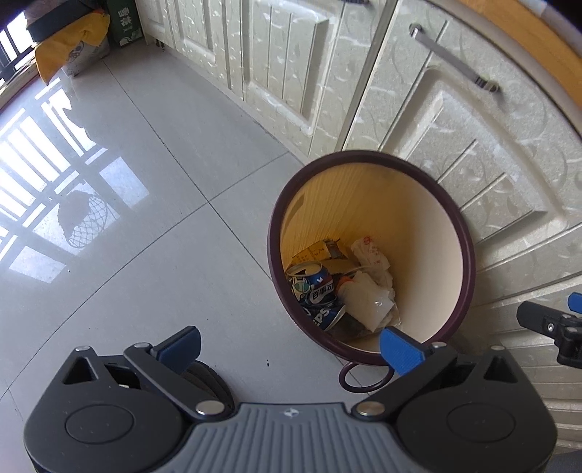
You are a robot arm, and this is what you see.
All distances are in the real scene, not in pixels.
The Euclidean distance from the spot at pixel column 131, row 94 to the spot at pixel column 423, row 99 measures 86.5 cm.
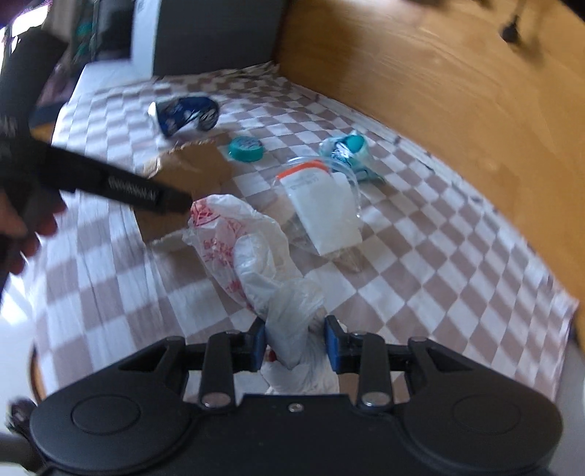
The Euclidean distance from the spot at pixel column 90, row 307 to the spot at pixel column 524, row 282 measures 54.8 cm.
